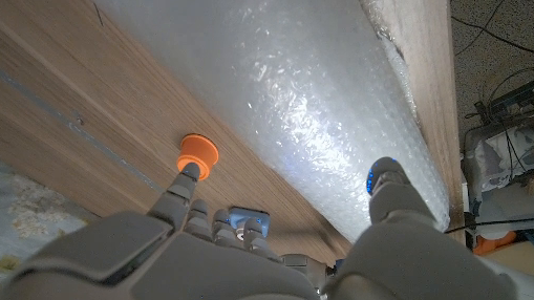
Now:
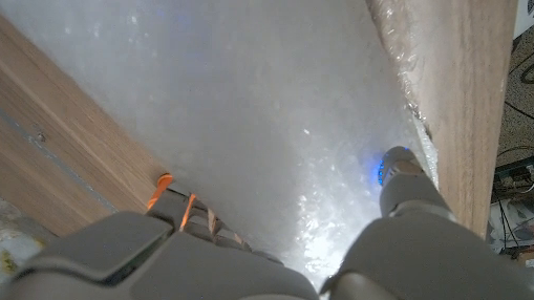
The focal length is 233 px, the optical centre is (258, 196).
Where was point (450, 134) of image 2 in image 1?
[414, 52]
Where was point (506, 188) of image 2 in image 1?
[512, 116]
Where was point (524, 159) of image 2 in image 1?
[529, 83]
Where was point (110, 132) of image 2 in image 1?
[138, 105]
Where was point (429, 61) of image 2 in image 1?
out of view
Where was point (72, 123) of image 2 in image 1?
[106, 103]
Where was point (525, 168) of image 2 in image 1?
[531, 91]
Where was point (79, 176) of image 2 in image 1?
[113, 152]
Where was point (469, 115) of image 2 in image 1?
[426, 33]
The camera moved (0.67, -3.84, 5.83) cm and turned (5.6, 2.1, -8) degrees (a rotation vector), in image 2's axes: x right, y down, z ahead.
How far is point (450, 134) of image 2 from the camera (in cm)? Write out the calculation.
Match in image 1: (414, 52)
Lens distortion: small, but non-square pixels can throw off triangulation
Estimated depth ≈ 17.8 cm
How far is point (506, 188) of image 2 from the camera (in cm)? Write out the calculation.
Match in image 1: (512, 116)
Lens distortion: small, but non-square pixels can throw off triangulation
Estimated depth ≈ 119.0 cm
